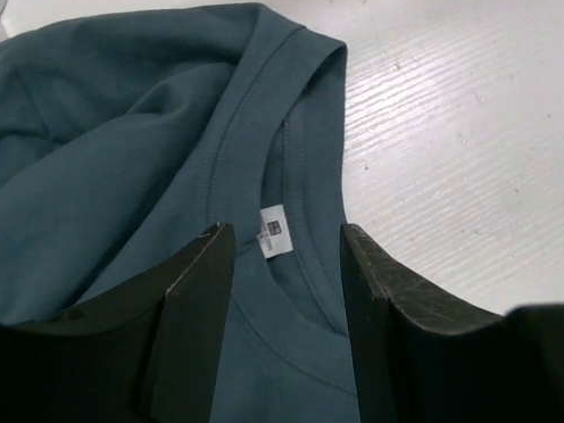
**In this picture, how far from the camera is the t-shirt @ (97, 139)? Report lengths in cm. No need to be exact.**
The camera is 20 cm from the t-shirt.

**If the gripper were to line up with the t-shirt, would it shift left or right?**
The t-shirt? left.

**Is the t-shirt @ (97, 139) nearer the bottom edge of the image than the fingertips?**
No.

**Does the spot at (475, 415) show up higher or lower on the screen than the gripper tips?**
The spot at (475, 415) is lower in the picture.

